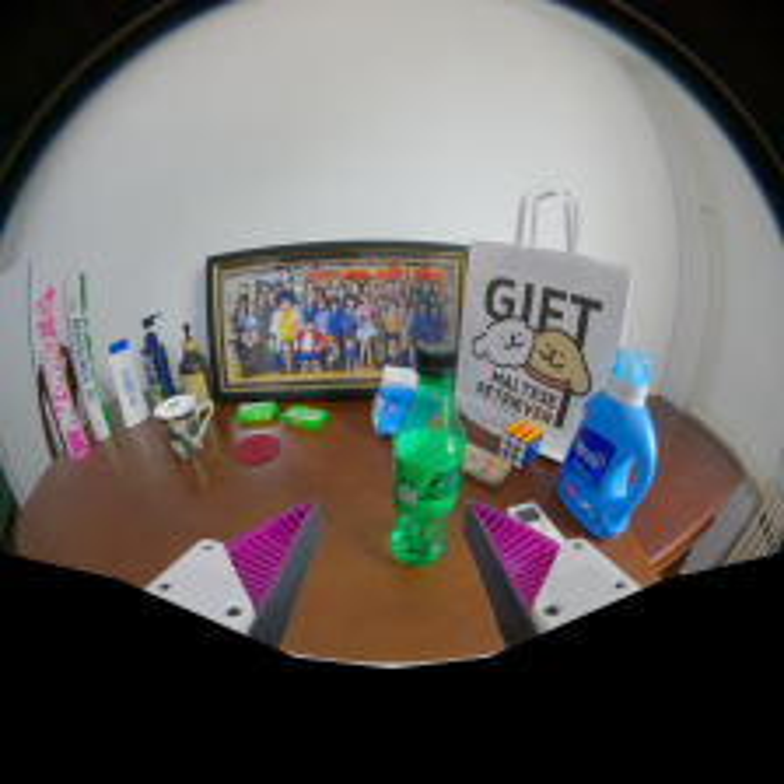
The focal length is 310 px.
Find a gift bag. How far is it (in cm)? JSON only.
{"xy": [544, 344], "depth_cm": 45.4}
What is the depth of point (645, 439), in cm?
26.6
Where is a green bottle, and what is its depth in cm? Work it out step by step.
Position in the image: (425, 481)
Edges: (393, 453), (463, 456)
Size in pixels = sqrt((463 - 393)^2 + (456 - 453)^2) = 70 px
True size: about 5.9 cm
Distance from the camera = focal length * true size / size in pixels = 310 * 5.9 / 70 = 26.1 cm
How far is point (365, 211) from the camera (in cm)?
63.1
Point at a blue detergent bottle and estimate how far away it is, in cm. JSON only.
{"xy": [614, 456], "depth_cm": 29.8}
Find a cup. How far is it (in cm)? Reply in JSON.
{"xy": [187, 425], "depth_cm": 44.4}
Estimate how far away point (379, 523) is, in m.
0.373
